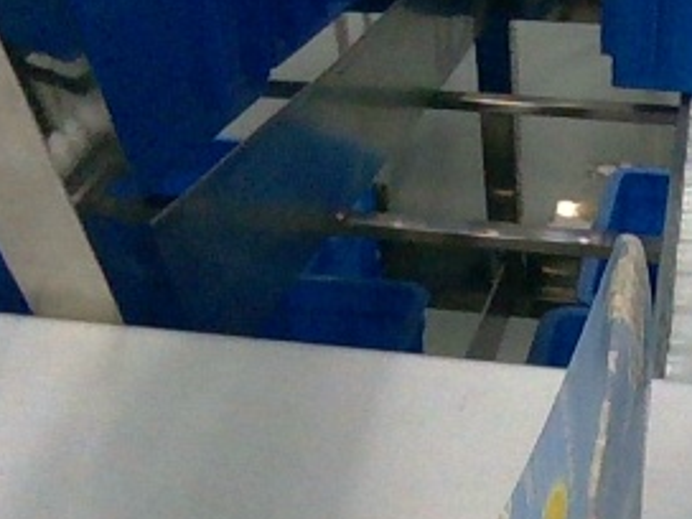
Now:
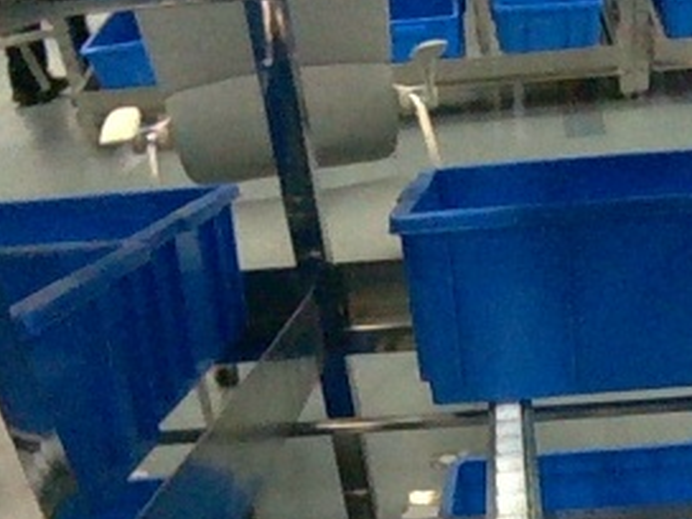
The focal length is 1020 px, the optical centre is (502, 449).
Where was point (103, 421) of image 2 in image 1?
[193, 47]
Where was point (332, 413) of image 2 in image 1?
[484, 86]
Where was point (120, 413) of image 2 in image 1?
[219, 42]
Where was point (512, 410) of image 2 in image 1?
out of view
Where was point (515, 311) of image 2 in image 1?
out of view
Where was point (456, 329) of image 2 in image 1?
out of view
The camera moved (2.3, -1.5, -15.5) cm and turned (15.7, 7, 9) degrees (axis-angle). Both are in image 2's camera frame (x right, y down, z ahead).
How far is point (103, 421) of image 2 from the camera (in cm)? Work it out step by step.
Same point in image 1: (193, 47)
Lens distortion: small
With the camera's turn undone = (193, 47) rotated by (-15.7, -7, -9) degrees = (37, 394)
Parallax in x = 37 - 103 = -66 px
Pixels from centre = 37 - 502 = -465 px
Depth = (focal length * move right - pixels from centre * move ahead) / parallax = (1020 * 2.3 - (-465) * (-15.5)) / (-66) = (2346 - 7207.5) / (-66) = -4861.5 / (-66) = 73.7 cm
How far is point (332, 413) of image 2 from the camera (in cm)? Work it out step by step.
Same point in image 1: (484, 86)
Lens distortion: small
With the camera's turn undone = (484, 86) rotated by (-15.7, -7, -9) degrees = (330, 393)
Parallax in y = 393 - 413 = -20 px
Pixels from centre = 393 - 449 = -56 px
Depth = (focal length * move down - pixels from centre * move ahead) / parallax = (1020 * (-1.5) - (-56) * (-15.5)) / (-20) = (-1530 - 868) / (-20) = -2398 / (-20) = 119.9 cm
